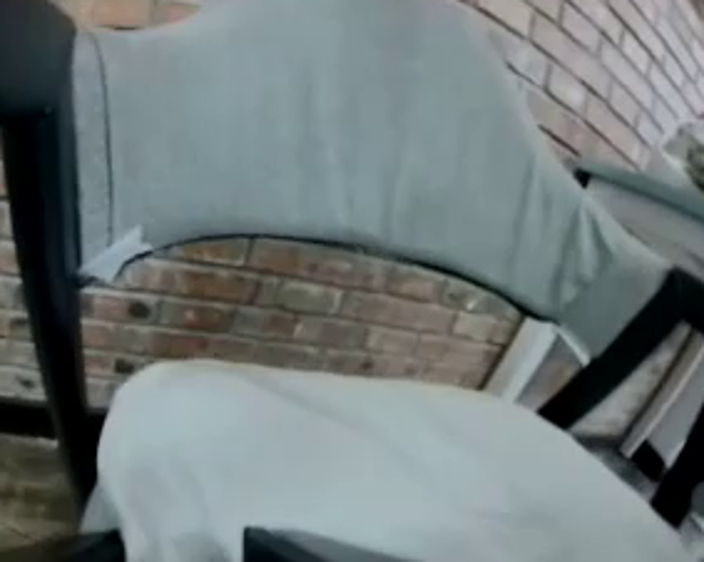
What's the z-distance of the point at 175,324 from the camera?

55.3cm.

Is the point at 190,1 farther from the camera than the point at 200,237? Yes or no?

Yes.

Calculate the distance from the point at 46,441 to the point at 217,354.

39.4cm.

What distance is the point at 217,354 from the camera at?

61.0cm.

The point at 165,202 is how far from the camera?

20.6cm.

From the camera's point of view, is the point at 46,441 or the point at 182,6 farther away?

The point at 46,441.

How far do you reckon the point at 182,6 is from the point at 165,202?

36.3cm.

